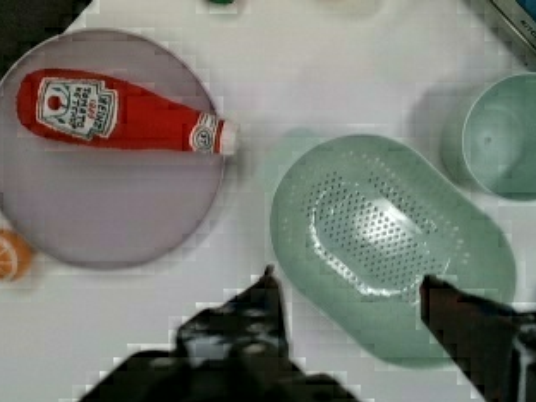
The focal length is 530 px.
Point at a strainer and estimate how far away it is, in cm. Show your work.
Pixel: (385, 224)
Edge pixels: (326, 313), (446, 179)
Apparent size = √((446 − 326)² + (313 − 179)²) = 180 px
Actual size ≈ 17.9 cm
Distance = focal length × actual size ÷ apparent size = 530 × 17.9 ÷ 180 = 52.7 cm
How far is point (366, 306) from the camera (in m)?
0.541
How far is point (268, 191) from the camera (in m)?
0.576
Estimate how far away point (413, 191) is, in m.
0.536
